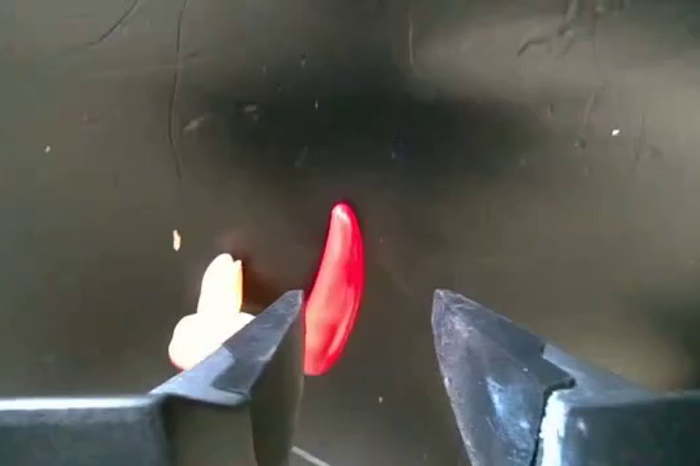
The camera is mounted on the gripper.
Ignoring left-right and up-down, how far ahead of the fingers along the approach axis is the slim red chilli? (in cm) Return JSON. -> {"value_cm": 2.2}
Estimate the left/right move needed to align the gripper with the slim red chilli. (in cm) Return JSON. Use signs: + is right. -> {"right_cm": -1.1}
